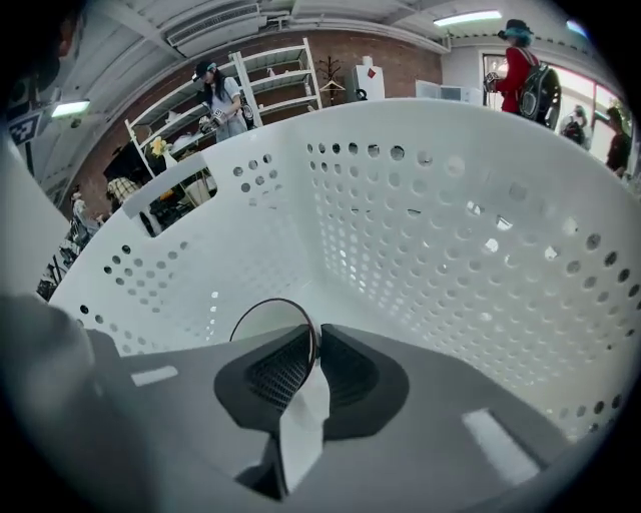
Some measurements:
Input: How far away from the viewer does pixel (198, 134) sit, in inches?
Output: 61.6
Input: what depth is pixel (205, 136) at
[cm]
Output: 184.8
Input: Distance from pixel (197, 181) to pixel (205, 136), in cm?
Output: 82.6
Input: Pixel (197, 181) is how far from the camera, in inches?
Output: 77.4
